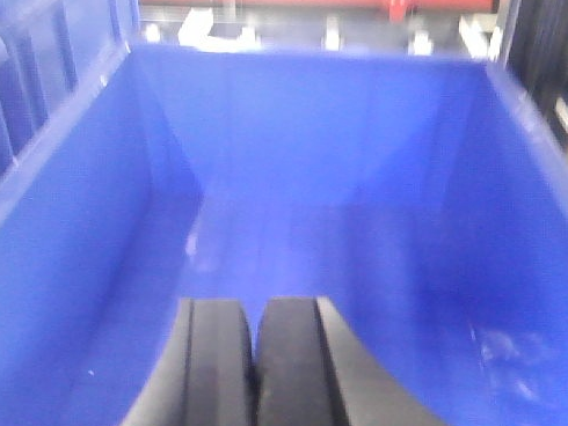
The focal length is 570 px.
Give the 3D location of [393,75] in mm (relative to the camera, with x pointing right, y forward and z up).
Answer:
(101, 532, 127)

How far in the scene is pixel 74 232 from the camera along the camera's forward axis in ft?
1.367

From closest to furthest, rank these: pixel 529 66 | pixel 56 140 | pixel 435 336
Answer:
pixel 56 140 < pixel 435 336 < pixel 529 66

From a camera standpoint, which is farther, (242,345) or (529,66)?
(529,66)

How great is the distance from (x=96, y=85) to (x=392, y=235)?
1.020 ft

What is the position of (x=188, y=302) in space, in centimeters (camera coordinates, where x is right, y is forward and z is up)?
(-1.9, 11.2, -1.7)

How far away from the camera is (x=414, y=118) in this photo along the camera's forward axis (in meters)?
0.555

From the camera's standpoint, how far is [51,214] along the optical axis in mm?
377

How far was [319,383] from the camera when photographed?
0.302ft

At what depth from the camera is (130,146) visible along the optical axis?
0.528 metres

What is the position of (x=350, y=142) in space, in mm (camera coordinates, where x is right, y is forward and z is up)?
(66, 574, 70)

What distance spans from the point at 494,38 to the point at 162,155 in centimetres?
53.6

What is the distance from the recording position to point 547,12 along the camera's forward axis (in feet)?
2.608

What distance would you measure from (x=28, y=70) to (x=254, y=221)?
0.287 metres

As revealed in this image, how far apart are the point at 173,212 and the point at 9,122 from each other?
189 millimetres

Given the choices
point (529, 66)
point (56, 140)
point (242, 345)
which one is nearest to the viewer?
point (242, 345)

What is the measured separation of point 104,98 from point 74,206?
0.102 m

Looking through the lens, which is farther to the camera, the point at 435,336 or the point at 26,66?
the point at 26,66

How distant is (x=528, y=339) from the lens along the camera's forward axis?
15.21 inches

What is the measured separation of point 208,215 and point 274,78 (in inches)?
6.11

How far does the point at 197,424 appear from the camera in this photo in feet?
0.265

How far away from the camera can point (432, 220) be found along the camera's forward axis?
0.596 metres

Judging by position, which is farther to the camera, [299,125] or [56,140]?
[299,125]
